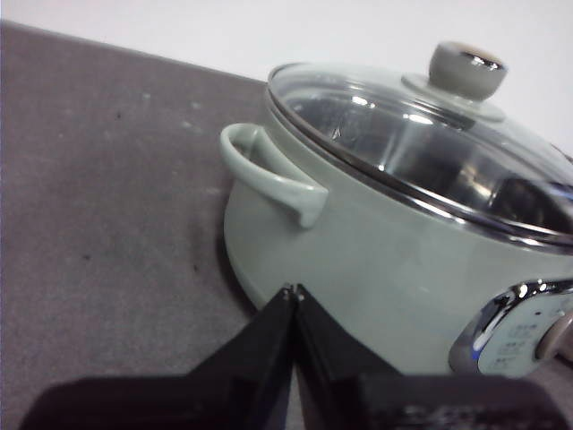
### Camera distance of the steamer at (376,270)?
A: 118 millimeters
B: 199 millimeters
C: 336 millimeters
B

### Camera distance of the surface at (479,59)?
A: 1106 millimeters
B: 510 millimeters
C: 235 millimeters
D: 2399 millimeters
C

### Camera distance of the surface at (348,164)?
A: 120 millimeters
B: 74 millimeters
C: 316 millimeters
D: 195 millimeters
D

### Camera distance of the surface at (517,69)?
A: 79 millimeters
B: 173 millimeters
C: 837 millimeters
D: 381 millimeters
C

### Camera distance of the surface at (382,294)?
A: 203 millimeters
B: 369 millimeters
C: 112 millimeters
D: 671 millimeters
A

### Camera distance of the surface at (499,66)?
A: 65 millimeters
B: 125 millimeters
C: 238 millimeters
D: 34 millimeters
C

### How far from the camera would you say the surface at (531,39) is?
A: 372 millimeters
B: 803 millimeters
B

